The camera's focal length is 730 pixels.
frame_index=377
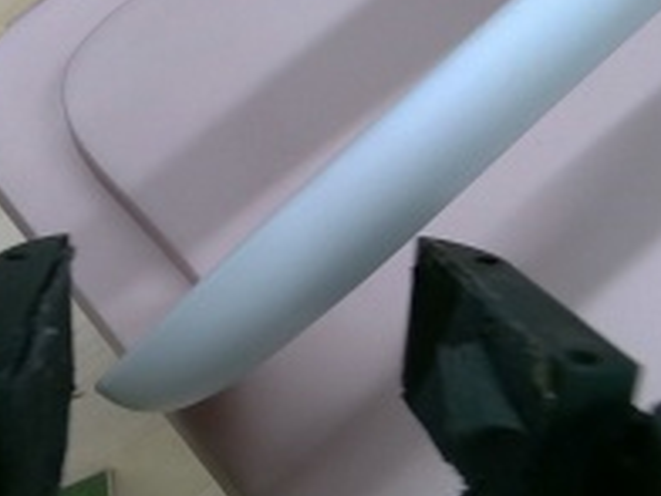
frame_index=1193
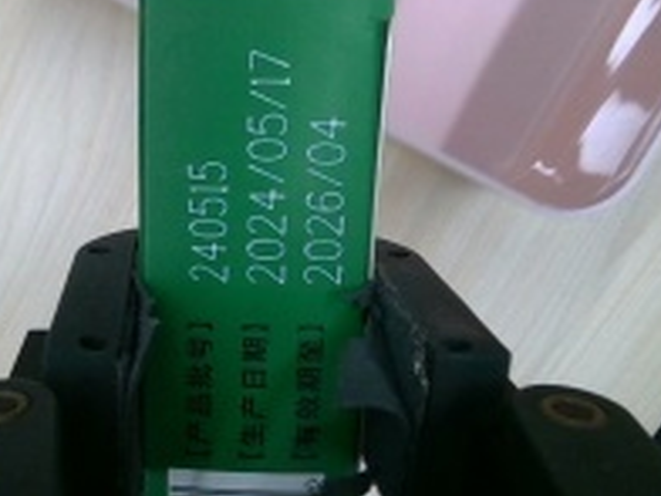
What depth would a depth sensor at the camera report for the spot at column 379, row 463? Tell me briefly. Depth: 90 mm.
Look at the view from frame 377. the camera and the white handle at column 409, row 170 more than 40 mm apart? yep
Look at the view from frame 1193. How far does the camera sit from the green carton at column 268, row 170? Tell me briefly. That's 89 mm.
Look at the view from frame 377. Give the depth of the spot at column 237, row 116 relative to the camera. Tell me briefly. I'd say 151 mm.
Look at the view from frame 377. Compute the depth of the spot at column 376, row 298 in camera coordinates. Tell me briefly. About 143 mm from the camera.
